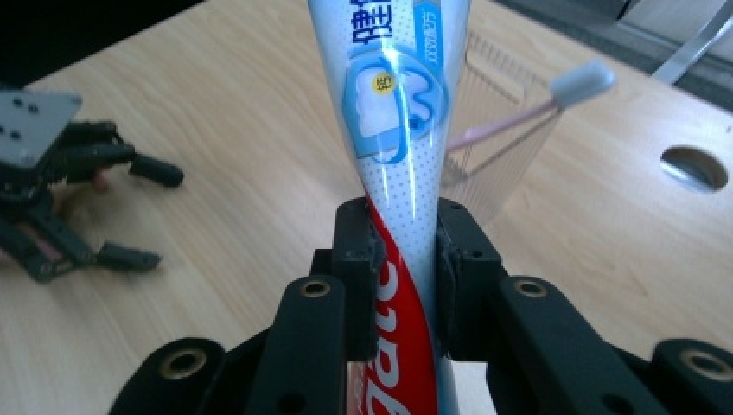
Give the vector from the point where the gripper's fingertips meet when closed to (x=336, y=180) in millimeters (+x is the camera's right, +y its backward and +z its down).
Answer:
(-35, -219, -30)

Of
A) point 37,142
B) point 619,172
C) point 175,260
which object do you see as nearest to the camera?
point 37,142

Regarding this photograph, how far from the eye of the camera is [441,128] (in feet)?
0.282

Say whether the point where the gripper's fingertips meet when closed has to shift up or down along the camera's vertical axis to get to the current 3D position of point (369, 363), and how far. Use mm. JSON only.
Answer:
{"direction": "down", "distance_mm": 29}

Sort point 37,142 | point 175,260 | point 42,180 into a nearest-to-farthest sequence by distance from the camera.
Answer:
point 37,142 < point 42,180 < point 175,260

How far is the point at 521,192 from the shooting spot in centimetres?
31.4

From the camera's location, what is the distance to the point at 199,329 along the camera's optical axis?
0.884 ft

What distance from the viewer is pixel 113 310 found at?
0.280m

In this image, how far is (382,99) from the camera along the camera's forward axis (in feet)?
0.277

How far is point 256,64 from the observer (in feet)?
1.383

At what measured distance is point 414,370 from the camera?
0.083 metres

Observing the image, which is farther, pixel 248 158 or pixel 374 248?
pixel 248 158

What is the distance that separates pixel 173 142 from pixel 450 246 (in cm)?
36.0

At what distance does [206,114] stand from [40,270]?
0.203 meters

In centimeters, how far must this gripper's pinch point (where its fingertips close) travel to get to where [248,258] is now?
21.3

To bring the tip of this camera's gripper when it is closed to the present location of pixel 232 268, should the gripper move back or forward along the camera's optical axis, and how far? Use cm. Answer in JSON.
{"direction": "forward", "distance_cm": 18.0}

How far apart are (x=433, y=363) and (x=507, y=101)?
204 millimetres

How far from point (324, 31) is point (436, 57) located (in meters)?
0.027

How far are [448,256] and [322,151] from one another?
0.281 m

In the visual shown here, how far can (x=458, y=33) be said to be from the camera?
89mm

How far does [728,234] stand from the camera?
285 mm

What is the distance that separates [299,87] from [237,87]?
0.068m

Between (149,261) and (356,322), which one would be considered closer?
(356,322)

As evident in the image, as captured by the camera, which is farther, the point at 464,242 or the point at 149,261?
the point at 149,261

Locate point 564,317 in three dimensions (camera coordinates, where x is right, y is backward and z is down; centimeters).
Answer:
(3.3, -6.3, 1.8)

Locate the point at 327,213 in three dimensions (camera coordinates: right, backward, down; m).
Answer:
(-0.032, -0.314, 0.005)

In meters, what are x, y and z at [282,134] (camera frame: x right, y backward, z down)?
(-0.080, -0.363, -0.071)
